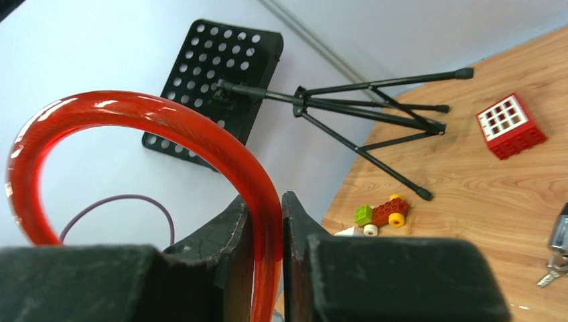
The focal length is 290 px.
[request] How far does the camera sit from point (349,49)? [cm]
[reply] 87.5
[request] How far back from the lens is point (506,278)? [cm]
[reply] 33.9
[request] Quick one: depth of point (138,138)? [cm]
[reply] 73.9
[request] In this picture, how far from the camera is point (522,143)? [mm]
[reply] 413
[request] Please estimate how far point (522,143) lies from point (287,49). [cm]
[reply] 65.7
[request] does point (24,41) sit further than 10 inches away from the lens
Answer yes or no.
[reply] Yes
